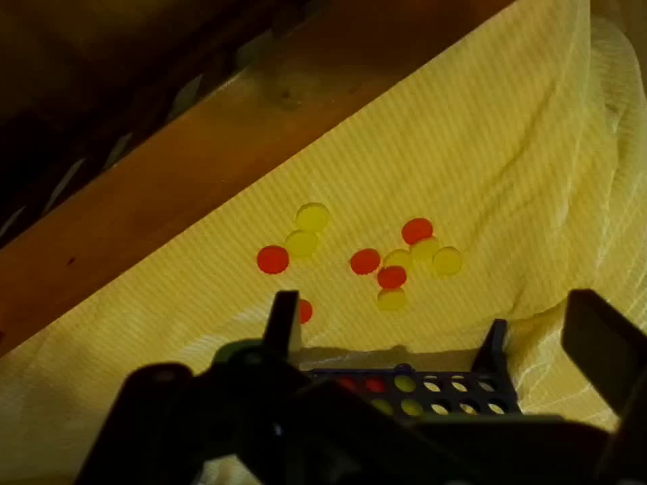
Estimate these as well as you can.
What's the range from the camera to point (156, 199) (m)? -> Looks like 0.351 m.
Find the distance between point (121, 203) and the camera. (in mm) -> It's 350 mm away.
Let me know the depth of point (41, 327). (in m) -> 0.400 m from the camera.
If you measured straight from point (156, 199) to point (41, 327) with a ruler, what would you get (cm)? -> Approximately 15.1 cm.
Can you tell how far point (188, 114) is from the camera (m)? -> It's about 0.327 m away.
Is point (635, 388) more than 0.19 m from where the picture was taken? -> no
